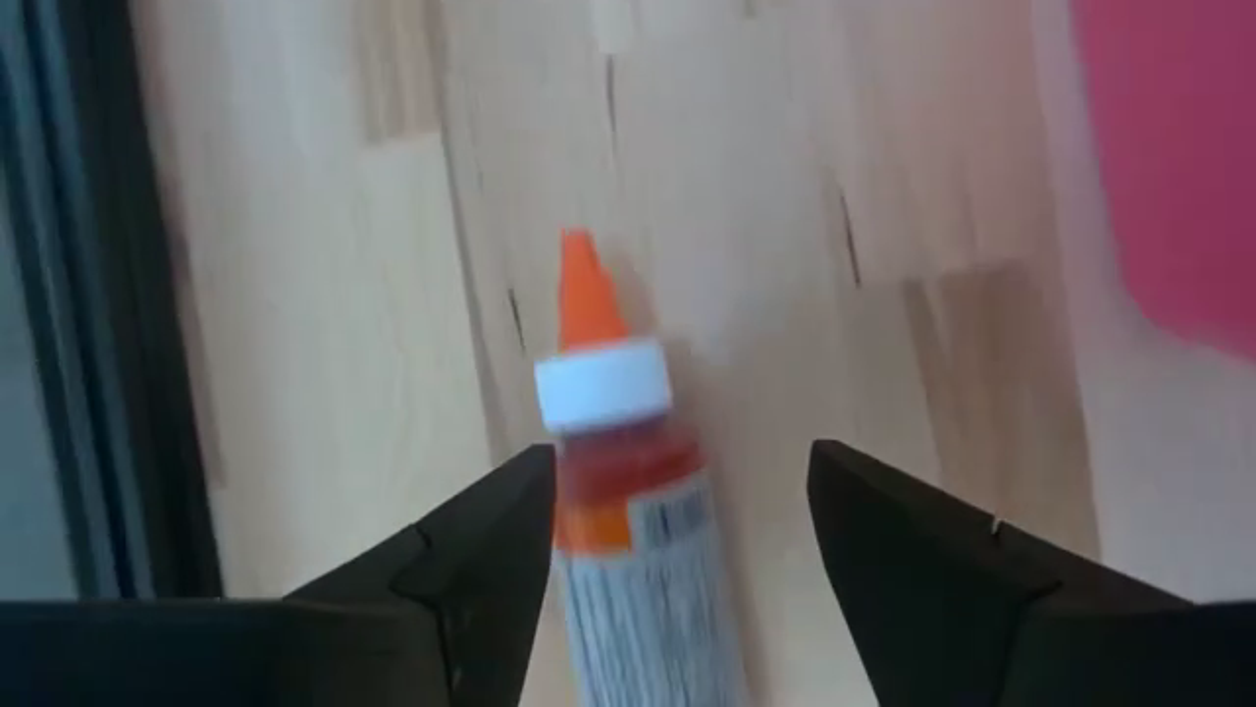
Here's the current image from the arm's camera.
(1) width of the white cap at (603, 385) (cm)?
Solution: 1.5 cm wide.
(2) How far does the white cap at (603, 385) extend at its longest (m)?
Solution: Looks like 0.026 m.
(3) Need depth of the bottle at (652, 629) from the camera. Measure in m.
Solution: Around 0.123 m.
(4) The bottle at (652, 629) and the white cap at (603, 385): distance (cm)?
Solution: Just about 4.8 cm.
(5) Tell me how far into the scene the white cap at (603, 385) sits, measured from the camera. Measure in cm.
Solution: Approximately 12.4 cm.
